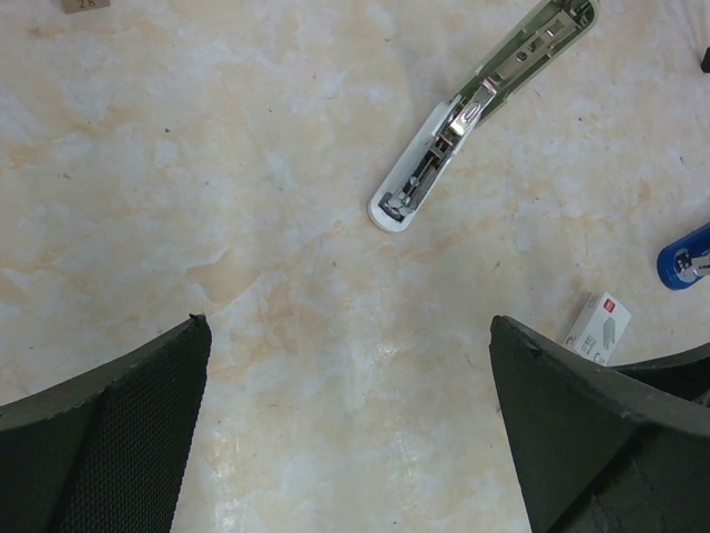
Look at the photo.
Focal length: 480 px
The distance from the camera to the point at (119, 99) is 27.4 centimetres.
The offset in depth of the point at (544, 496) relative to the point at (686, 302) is -29.6 centimetres.
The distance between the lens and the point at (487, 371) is 33.4 centimetres.
